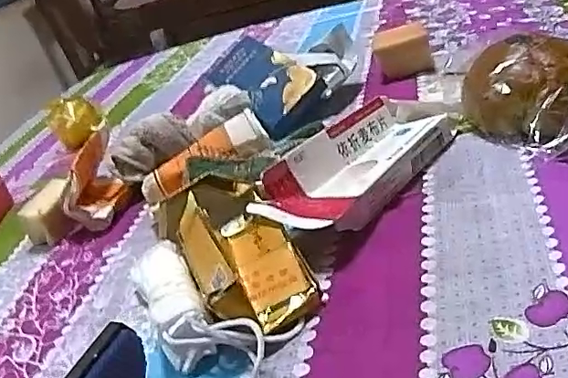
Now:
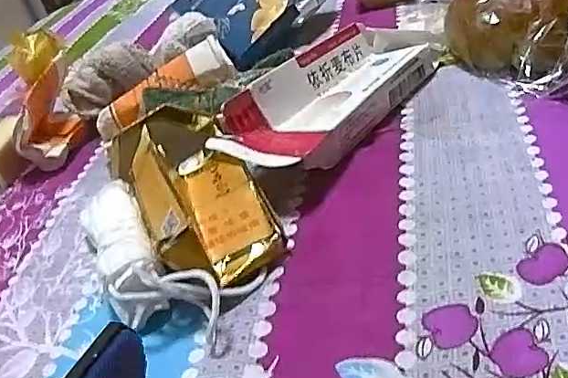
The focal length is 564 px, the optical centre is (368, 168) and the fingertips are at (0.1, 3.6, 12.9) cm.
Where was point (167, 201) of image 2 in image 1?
[215, 259]
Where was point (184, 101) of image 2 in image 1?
[225, 170]
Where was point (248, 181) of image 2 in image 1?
[286, 242]
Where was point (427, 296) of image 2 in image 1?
[446, 339]
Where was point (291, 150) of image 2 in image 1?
[324, 214]
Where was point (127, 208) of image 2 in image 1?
[175, 266]
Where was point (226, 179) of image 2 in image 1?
[267, 240]
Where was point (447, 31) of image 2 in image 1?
[464, 101]
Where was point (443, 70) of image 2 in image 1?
[460, 138]
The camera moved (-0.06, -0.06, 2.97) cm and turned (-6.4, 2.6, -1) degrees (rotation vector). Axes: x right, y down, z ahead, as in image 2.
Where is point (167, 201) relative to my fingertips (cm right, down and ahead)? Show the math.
Same point in image 1: (215, 259)
Lens distortion: too large to triangulate
Depth by eye ≈ 20.6 cm
Right of the camera ≈ -7.7 cm
Down from the camera ≈ 1.3 cm
Offset = (right, down, depth) - fingertips = (-7.7, 1.3, 20.6) - (0.1, 3.6, 12.9) = (-7.8, -2.3, 7.7) cm
Would closing now pinch that exact spot? no
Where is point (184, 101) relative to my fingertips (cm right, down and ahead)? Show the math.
Same point in image 1: (225, 170)
Lens distortion: too large to triangulate
Depth by eye ≈ 29.2 cm
Right of the camera ≈ -9.9 cm
Down from the camera ≈ -3.6 cm
Offset = (right, down, depth) - fingertips = (-9.9, -3.6, 29.2) - (0.1, 3.6, 12.9) = (-10.0, -7.2, 16.3) cm
Would closing now pinch that exact spot? no
